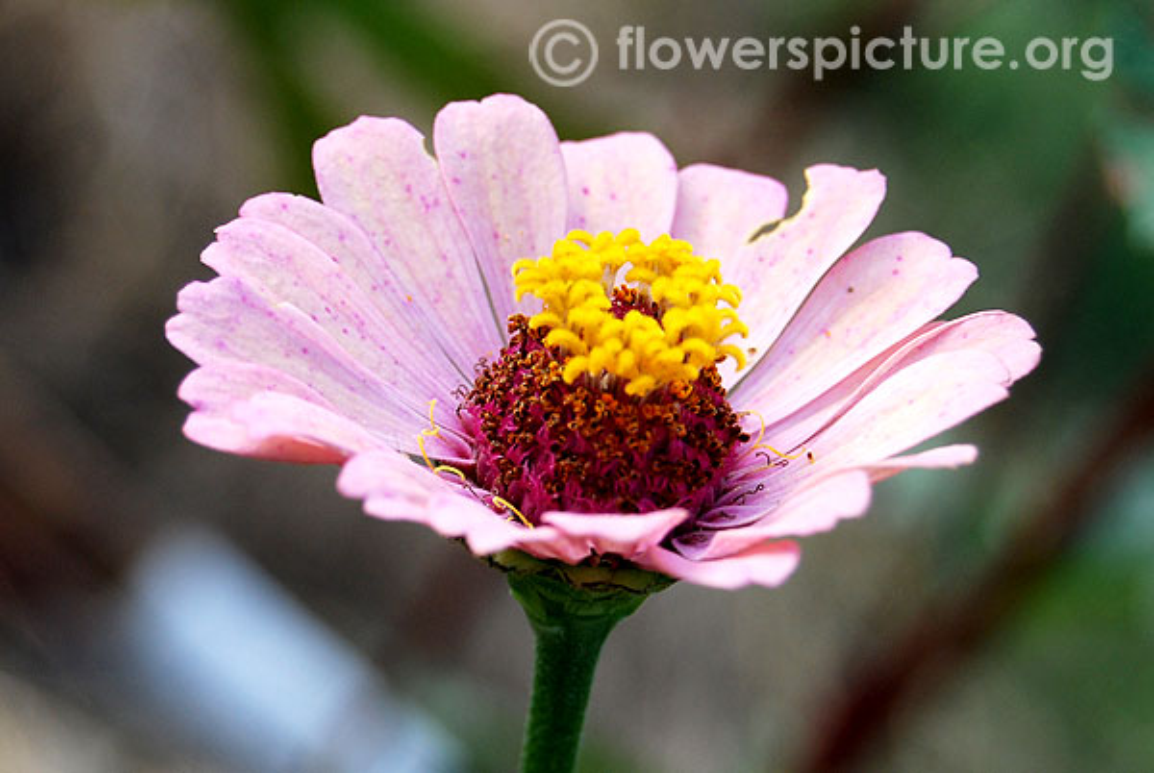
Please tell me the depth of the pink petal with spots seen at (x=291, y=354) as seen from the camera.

~132 mm

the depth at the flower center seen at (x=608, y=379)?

~139 mm

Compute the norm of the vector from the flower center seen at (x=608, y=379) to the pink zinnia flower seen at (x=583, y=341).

~3 mm

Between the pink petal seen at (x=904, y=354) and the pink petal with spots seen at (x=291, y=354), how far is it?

~41 mm

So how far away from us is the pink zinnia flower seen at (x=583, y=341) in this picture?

~138 mm

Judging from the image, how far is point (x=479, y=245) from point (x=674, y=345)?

~20 mm

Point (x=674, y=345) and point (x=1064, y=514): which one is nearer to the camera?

Point (x=674, y=345)

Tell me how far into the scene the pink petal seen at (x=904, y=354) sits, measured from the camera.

~136 mm

